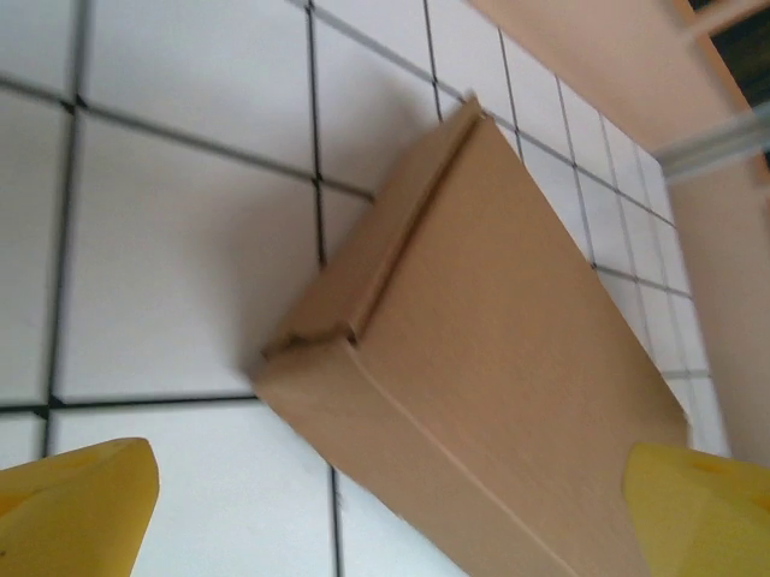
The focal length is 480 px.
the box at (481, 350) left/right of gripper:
right
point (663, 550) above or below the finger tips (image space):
below
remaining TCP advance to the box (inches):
4
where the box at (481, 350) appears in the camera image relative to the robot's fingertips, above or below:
above
